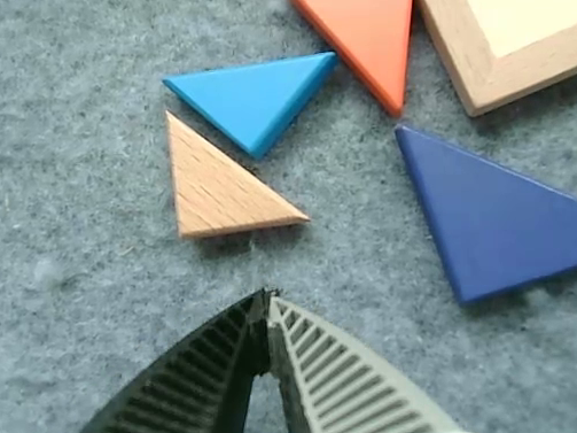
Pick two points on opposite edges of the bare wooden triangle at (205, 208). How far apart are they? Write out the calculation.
Physical size ~ 2.3 cm
Edge pixels: (185, 236), (238, 164)
Size in pixels = sqrt((238 - 185)**2 + (236 - 164)**2) = 89 px
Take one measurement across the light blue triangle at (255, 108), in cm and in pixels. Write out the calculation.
Physical size ~ 2.4 cm
Edge pixels: (249, 66), (263, 155)
Size in pixels = sqrt((263 - 249)**2 + (155 - 66)**2) = 90 px
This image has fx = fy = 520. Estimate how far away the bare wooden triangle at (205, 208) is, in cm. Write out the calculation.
Distance = focal length * physical size / size in pixels = 520 * 2.3 / 89 = 13.4 cm
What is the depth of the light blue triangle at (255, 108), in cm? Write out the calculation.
Distance = focal length * physical size / size in pixels = 520 * 2.4 / 90 = 13.9 cm
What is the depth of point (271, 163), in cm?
14.3
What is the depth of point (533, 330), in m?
0.13
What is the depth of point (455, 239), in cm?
12.4
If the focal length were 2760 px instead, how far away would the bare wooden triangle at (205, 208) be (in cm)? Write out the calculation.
Distance = focal length * physical size / size in pixels = 2760 * 2.3 / 89 = 71.3 cm
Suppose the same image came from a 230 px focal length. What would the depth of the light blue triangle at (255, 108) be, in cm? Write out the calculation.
Distance = focal length * physical size / size in pixels = 230 * 2.4 / 90 = 6.1 cm
